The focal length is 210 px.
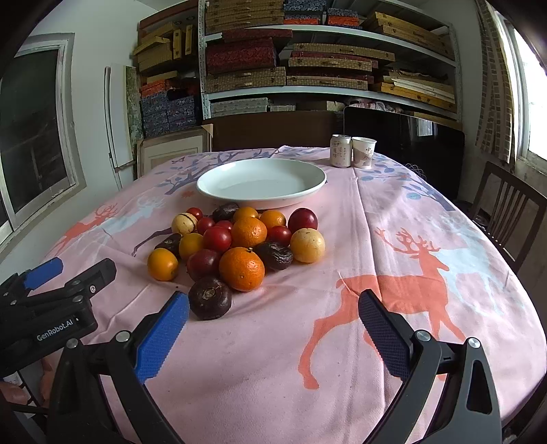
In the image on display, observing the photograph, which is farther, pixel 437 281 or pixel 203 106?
pixel 203 106

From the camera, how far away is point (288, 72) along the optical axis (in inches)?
42.23

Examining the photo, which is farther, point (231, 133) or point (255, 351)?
point (231, 133)

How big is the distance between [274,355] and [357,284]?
11.2 centimetres

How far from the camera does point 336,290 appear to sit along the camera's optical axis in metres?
0.196

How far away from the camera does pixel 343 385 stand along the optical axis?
11.3cm

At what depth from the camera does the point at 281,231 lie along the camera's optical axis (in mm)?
250

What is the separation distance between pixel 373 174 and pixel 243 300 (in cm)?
46.6

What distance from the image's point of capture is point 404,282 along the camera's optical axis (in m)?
0.195

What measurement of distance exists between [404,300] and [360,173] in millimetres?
409

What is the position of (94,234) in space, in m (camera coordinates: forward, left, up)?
(0.303, 0.356, -0.003)

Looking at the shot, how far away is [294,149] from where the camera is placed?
74.5 cm

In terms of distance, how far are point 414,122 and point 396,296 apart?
1.368 meters

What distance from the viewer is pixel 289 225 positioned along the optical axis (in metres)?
0.278

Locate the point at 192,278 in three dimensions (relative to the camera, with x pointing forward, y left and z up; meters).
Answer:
(0.204, 0.086, -0.048)

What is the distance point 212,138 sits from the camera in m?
1.278

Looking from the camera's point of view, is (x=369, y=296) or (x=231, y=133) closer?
(x=369, y=296)
